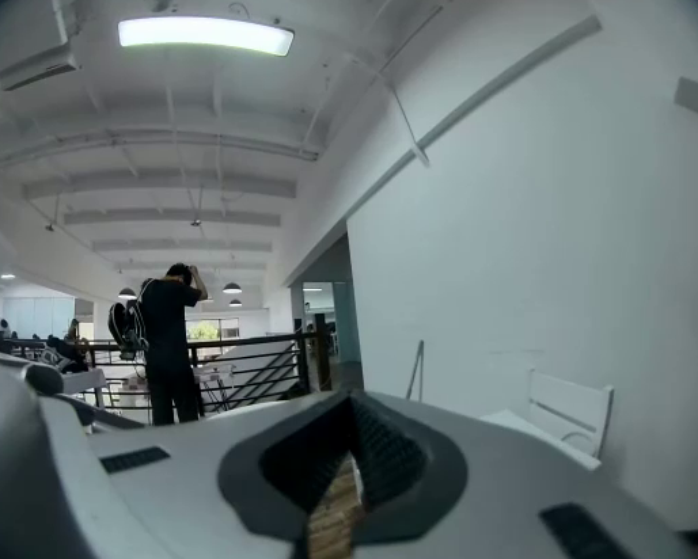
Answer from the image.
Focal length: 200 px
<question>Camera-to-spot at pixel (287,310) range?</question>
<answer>495 centimetres</answer>
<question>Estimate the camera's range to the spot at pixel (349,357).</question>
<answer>488 centimetres</answer>
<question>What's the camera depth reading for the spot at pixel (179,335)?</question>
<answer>134 centimetres</answer>
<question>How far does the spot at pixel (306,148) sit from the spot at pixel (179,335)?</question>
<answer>254 centimetres</answer>
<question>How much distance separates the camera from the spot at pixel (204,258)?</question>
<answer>513 centimetres</answer>
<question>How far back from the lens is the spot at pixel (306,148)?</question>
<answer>243 centimetres</answer>
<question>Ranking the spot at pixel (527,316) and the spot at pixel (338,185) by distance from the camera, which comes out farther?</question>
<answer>the spot at pixel (338,185)</answer>
